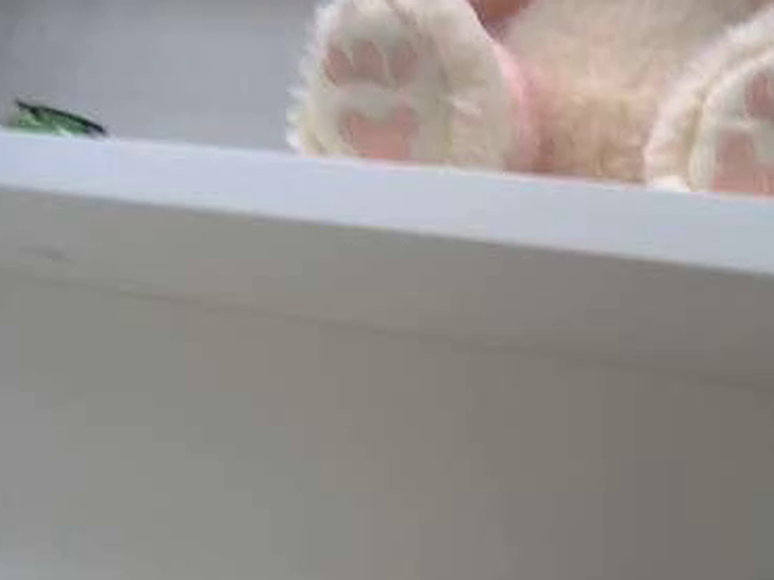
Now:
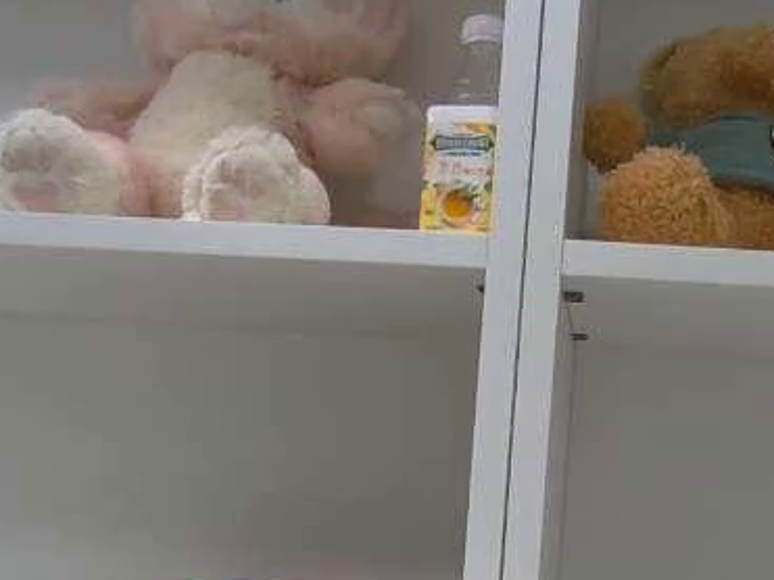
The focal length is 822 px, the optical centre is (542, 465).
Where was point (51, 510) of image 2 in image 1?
out of view
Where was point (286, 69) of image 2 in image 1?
out of view
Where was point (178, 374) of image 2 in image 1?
[486, 421]
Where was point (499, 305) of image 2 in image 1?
out of view
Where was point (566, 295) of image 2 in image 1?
out of view
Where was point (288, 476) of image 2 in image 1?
out of view
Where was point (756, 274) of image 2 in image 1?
out of view
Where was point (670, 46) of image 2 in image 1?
out of view
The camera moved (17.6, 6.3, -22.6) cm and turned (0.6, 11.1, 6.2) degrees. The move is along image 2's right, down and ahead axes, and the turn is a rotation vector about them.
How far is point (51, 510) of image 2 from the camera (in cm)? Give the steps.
Same point in image 1: out of view, so can't triangulate
Depth ≈ 67.2 cm
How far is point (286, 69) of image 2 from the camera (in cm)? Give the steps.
Same point in image 1: out of view, so can't triangulate
Depth ≈ 55.2 cm
